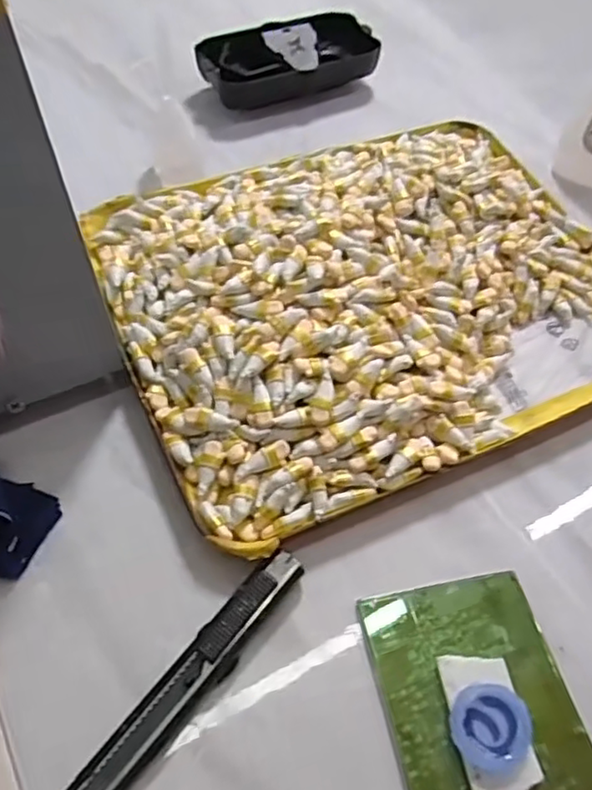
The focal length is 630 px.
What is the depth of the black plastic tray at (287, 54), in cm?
39.9
